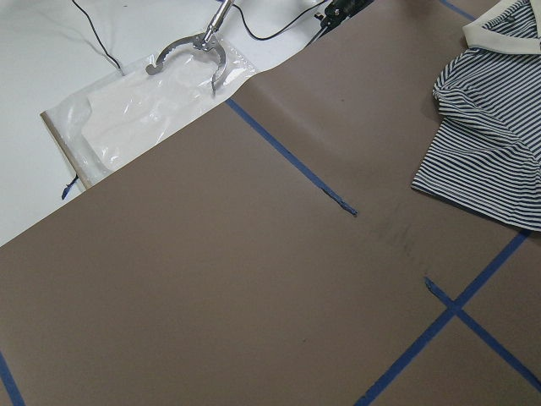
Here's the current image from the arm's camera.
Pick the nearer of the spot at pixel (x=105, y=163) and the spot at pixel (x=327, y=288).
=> the spot at pixel (x=327, y=288)
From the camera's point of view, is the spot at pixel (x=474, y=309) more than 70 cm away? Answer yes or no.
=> no
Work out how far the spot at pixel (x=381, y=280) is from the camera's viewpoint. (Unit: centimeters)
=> 43.8 cm
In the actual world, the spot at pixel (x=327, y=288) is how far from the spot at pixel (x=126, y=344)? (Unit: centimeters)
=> 22.5 cm
